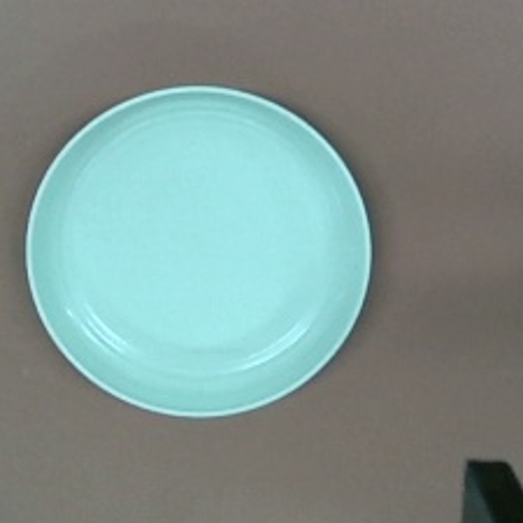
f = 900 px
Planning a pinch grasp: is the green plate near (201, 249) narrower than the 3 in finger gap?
no
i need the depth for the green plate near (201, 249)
About 21.2 in from the camera.
